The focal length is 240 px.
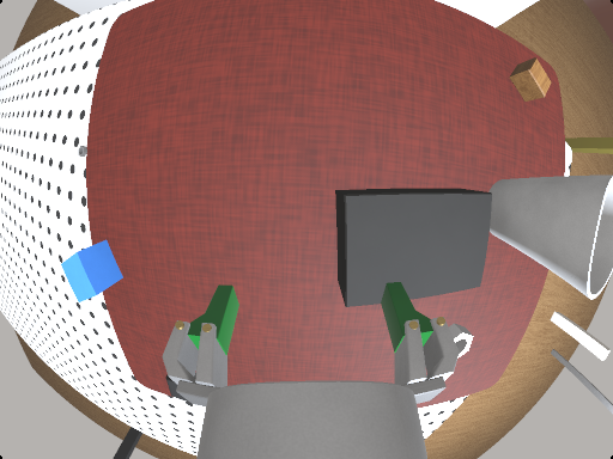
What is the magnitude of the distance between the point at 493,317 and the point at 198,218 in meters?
0.298

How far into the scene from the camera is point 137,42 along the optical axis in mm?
125

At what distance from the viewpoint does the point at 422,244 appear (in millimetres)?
125

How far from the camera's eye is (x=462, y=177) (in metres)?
0.154

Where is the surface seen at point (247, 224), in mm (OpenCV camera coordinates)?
(-41, -4, 162)

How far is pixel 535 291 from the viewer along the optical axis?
180 mm

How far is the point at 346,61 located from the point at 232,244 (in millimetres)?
156

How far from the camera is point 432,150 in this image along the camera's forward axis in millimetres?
150

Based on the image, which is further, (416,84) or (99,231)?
(99,231)

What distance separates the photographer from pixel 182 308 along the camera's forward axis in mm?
179

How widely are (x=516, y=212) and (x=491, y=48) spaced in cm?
15.9

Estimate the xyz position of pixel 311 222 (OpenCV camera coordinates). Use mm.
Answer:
(4, -4, 162)

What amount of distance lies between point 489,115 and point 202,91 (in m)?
0.229

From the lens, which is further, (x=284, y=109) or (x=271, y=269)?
(x=271, y=269)

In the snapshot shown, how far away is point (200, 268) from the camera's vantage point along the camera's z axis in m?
0.170

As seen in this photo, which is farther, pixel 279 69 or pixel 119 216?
pixel 119 216

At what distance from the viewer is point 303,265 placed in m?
0.169
